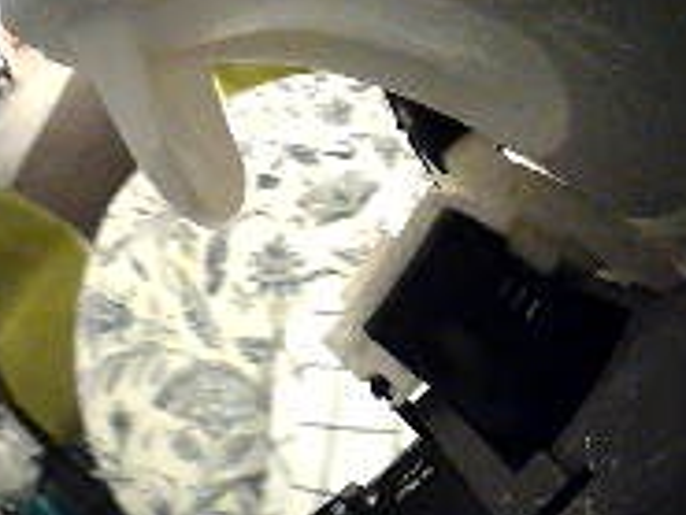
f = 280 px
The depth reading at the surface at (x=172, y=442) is 23 cm.
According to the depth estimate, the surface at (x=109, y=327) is 26 cm from the camera.
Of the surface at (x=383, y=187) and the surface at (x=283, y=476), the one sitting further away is the surface at (x=383, y=187).
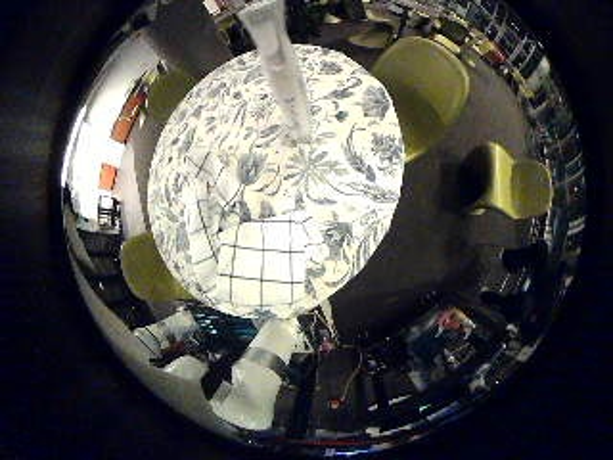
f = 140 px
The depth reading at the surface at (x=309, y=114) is 25 cm.
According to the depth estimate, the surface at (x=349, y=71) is 34 cm from the camera.
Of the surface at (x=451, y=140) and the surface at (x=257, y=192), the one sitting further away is the surface at (x=451, y=140).
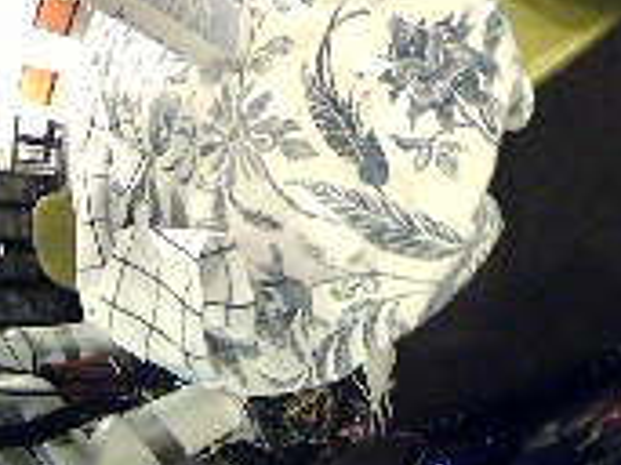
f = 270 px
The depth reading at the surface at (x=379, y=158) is 17 cm.
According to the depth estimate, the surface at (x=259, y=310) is 26 cm from the camera.
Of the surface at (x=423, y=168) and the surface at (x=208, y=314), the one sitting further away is the surface at (x=208, y=314).
